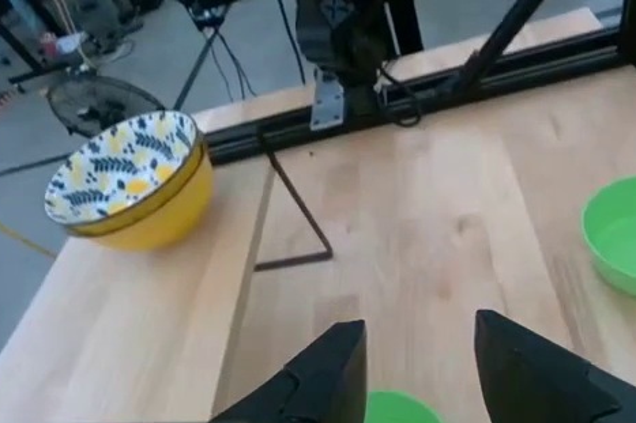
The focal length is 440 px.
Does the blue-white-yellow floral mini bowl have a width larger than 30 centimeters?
No
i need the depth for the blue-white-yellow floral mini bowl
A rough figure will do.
Depth: 36 centimeters.
